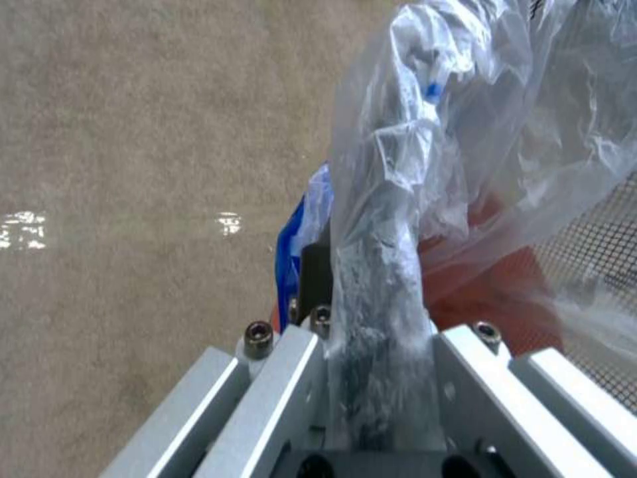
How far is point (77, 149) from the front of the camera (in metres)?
0.48

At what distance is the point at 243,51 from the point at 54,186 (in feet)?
1.35

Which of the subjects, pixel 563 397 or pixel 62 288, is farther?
pixel 62 288

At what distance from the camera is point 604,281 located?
18.7cm

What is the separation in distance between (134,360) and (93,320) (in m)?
0.06

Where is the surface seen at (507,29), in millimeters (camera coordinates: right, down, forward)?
(73, -59, 123)

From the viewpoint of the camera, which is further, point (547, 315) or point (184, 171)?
point (184, 171)

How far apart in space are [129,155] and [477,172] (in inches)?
20.72

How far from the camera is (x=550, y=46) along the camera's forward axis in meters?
0.13

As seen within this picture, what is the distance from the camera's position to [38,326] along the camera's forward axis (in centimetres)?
38.5

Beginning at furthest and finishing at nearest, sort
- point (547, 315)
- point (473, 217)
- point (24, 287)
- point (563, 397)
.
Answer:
1. point (24, 287)
2. point (547, 315)
3. point (473, 217)
4. point (563, 397)

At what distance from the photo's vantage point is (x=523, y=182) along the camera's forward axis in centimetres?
15.6

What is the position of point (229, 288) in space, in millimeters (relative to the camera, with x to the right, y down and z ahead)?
(-134, 59, 498)

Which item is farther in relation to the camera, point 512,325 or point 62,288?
point 62,288

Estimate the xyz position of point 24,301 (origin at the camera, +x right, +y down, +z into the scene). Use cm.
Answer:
(-35.4, 5.9, 38.9)

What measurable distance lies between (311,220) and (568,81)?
4.78 inches

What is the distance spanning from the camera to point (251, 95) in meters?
0.67

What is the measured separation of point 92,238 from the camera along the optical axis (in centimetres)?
44.6

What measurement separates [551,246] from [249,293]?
402 millimetres

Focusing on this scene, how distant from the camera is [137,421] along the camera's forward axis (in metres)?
0.39

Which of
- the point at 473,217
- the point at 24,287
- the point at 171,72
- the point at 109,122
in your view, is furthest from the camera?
the point at 171,72

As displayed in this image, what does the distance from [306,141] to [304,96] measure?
0.326 feet

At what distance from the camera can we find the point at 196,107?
0.60 metres
